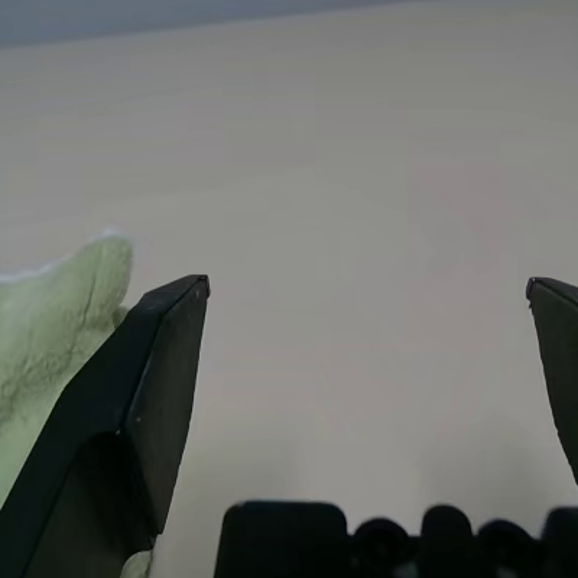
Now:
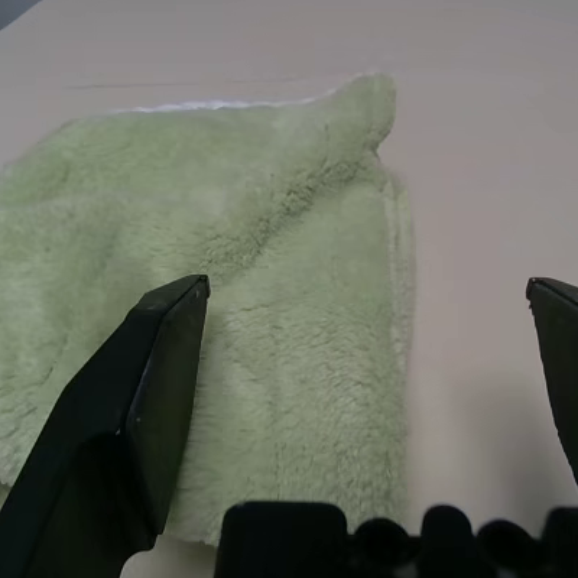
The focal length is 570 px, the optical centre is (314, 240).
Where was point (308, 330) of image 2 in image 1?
hidden
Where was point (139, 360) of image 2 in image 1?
on the gripper
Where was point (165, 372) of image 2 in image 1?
on the gripper
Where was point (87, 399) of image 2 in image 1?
on the gripper
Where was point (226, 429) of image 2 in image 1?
out of view
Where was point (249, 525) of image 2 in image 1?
on the gripper
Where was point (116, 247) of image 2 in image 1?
out of view
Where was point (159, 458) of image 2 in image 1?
on the gripper
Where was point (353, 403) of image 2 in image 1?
out of view
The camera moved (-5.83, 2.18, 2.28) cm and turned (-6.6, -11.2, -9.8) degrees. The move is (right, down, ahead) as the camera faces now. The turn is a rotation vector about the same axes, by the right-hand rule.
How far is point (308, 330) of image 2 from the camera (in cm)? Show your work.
Match in image 1: hidden, so can't triangulate
Depth by eye ≈ 14.8 cm
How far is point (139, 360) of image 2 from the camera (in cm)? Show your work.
Match in image 1: it moves with the camera, so can't triangulate
Depth by eye ≈ 9.1 cm
